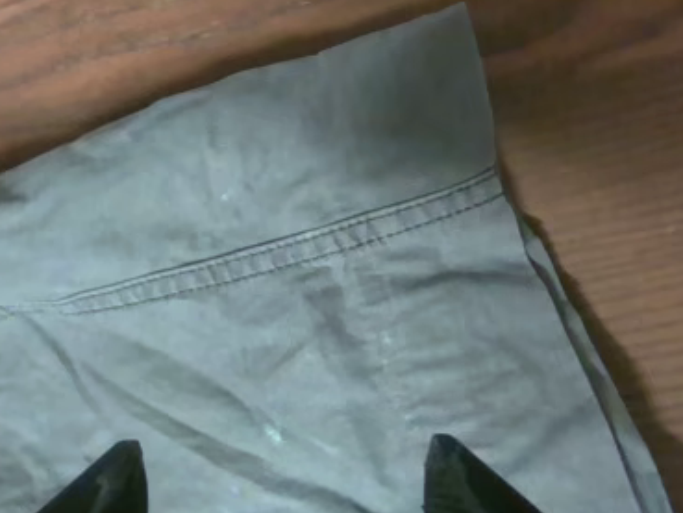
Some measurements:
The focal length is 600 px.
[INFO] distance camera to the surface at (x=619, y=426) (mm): 209
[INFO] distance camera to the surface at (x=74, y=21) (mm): 225
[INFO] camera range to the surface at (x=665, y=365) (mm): 206
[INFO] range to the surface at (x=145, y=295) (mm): 229
